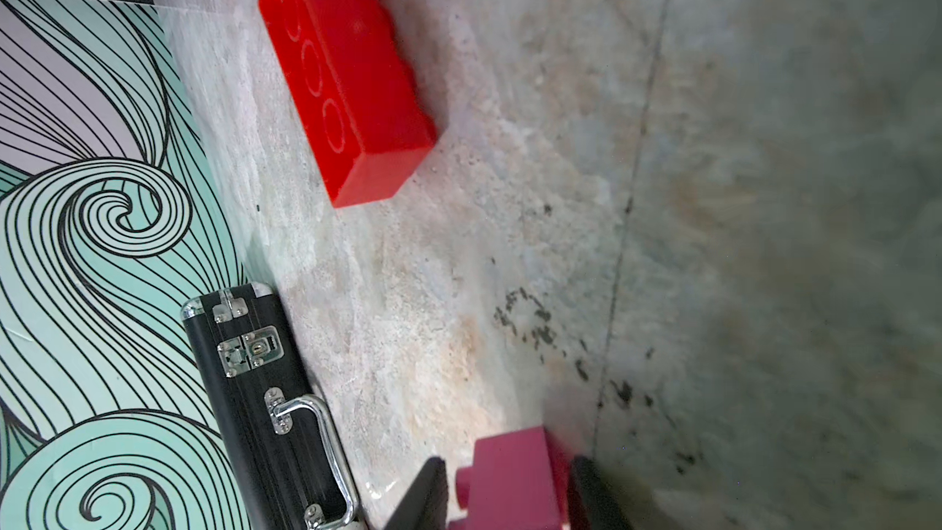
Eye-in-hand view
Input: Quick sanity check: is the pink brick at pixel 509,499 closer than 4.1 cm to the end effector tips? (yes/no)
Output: yes
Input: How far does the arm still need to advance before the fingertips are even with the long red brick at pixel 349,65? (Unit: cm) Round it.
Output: 4 cm
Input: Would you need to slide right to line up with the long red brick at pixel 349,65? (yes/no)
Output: no
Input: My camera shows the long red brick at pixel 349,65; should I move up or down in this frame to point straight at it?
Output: up
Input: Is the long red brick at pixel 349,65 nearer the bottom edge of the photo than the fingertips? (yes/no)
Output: no
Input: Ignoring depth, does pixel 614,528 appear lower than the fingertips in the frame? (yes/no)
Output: yes
